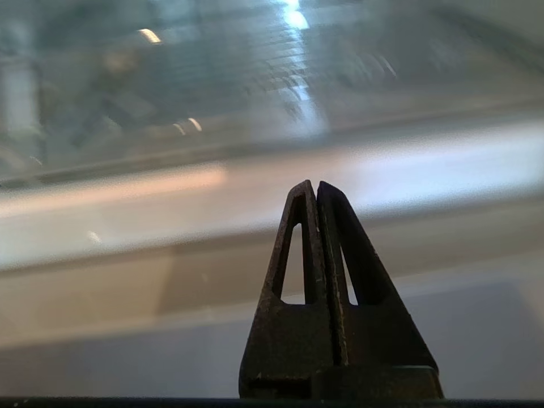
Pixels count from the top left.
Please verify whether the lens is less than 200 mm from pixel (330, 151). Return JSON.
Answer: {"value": false}
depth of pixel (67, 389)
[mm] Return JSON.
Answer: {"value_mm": 253}
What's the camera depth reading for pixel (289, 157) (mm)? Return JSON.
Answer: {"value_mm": 247}
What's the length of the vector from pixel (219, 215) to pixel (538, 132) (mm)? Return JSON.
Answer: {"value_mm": 226}
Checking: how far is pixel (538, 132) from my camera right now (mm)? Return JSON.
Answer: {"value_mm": 243}
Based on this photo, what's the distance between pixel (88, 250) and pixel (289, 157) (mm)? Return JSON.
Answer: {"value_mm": 160}
